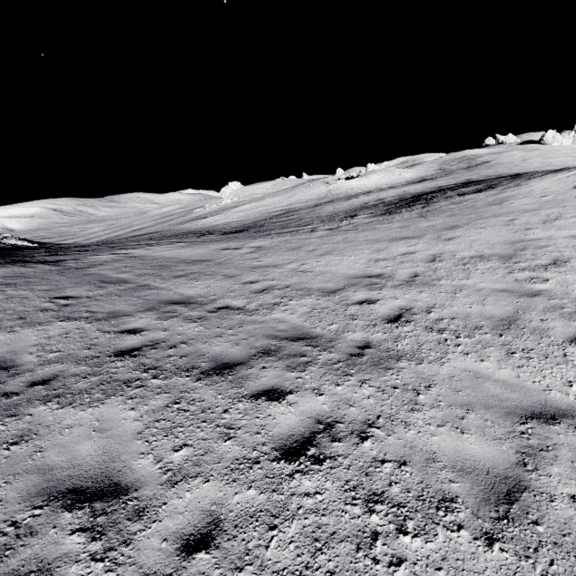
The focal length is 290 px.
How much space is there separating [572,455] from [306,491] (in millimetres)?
3210

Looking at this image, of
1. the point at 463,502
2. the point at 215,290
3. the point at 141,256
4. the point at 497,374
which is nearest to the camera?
the point at 463,502

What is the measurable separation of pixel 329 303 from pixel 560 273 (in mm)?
6169

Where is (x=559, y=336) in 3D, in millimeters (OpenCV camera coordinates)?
(5130, 923, 5481)

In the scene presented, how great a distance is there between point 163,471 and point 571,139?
79.7 metres

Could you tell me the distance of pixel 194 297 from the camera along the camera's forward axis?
912 cm

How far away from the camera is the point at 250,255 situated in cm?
1380

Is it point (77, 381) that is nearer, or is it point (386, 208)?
point (77, 381)

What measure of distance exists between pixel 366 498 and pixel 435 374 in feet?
8.67

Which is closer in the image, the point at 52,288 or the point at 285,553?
the point at 285,553

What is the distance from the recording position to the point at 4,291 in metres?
9.45

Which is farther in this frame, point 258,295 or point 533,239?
point 533,239

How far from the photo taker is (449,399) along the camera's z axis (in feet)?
14.4

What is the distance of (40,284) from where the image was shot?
1038 centimetres

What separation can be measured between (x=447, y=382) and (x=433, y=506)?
222cm

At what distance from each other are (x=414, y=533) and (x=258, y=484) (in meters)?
1.60

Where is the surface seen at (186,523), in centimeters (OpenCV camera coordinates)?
(-100, 232, 286)

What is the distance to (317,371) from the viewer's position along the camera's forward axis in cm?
510

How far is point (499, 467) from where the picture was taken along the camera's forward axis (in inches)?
132

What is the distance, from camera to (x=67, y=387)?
4.82 metres

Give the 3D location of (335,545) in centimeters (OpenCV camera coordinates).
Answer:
(43, 237, 267)

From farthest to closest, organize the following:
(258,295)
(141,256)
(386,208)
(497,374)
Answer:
(386,208)
(141,256)
(258,295)
(497,374)

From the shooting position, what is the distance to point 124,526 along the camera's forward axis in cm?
284
